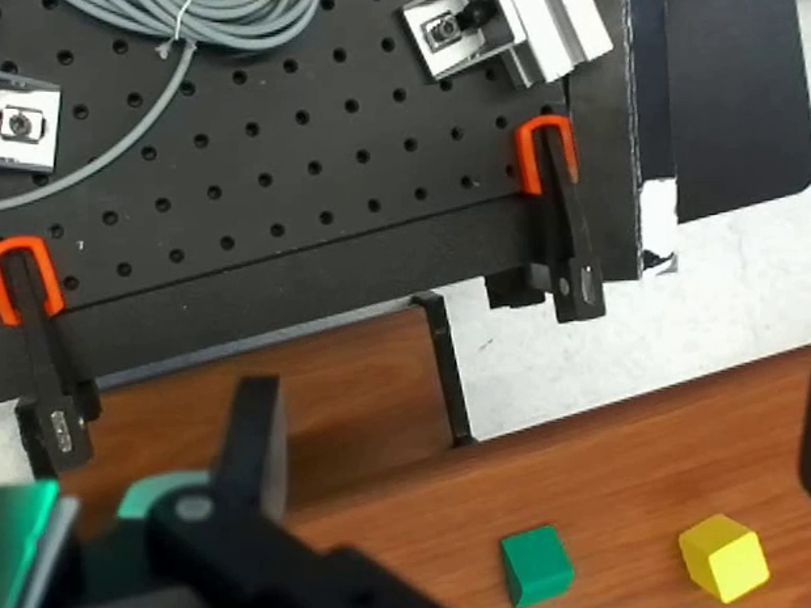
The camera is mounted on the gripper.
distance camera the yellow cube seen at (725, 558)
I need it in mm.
491 millimeters

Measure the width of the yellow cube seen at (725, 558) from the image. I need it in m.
0.04 meters

